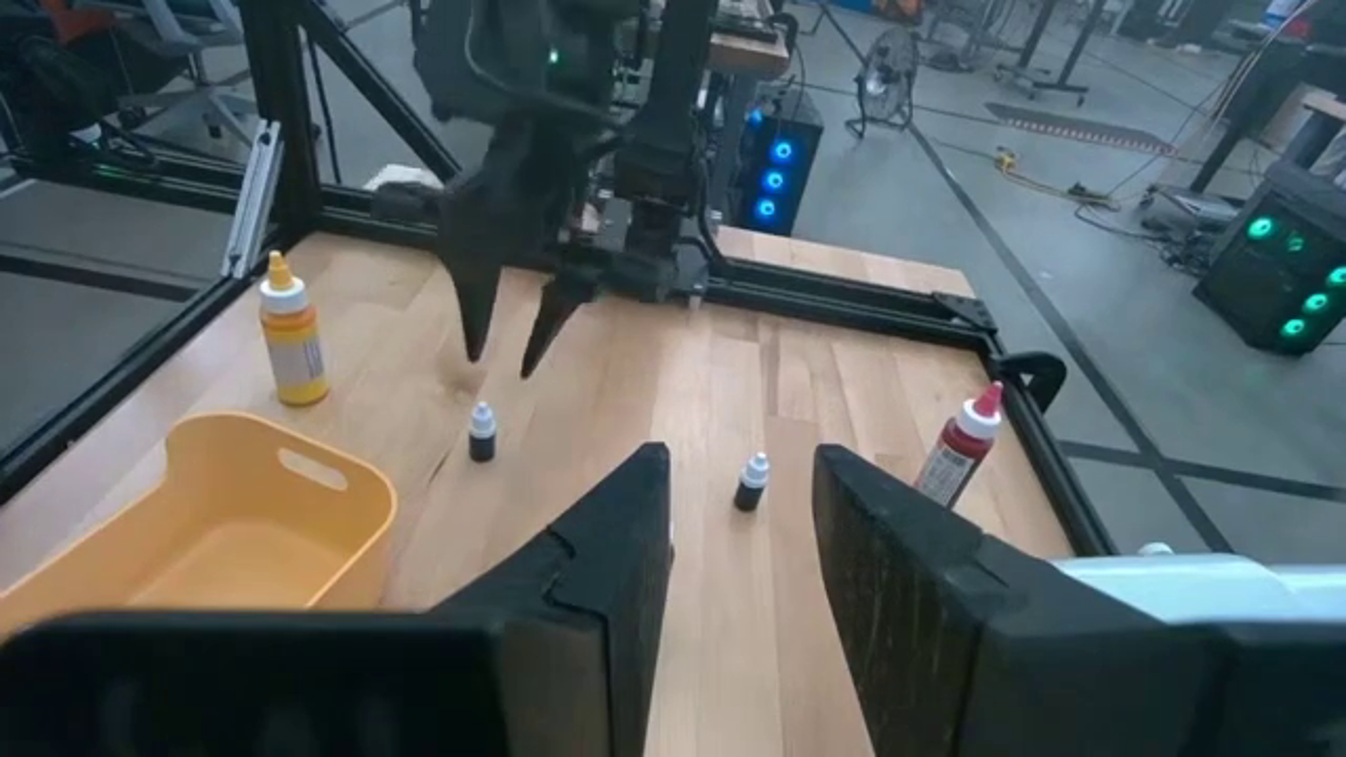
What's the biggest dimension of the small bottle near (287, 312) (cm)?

about 11.3 centimeters

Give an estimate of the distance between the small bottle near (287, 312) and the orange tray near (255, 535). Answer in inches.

about 5.8 inches

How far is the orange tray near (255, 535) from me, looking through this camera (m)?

about 0.408 meters

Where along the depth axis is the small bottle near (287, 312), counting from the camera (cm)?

about 45.9 centimeters

